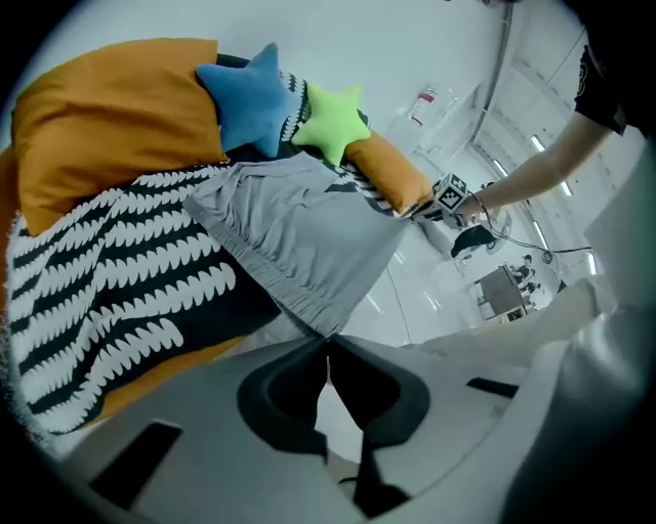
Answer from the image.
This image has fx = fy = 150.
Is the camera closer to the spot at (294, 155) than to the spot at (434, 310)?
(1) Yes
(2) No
1
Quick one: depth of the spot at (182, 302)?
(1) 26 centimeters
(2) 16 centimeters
2
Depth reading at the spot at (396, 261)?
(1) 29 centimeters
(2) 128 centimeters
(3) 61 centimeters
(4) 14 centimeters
2
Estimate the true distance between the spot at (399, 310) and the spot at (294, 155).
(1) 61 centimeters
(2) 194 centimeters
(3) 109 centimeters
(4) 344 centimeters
3
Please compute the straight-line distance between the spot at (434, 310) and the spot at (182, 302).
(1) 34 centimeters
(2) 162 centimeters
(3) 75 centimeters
2
